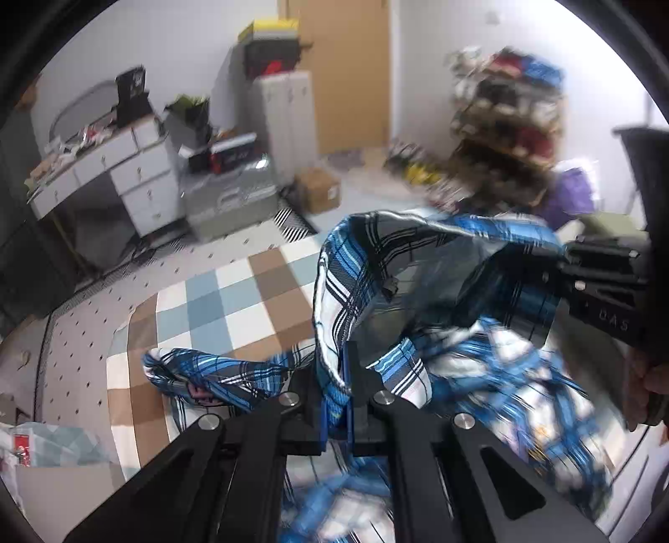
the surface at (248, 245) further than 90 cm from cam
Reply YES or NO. YES.
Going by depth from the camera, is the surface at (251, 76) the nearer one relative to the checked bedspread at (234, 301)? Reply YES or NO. NO.
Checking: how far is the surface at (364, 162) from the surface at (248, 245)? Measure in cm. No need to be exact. I get 114 cm.
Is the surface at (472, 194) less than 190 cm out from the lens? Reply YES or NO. YES.
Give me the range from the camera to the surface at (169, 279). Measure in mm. The depth is 1050 mm.
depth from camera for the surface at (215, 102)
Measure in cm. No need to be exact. Its depth is about 120 cm.
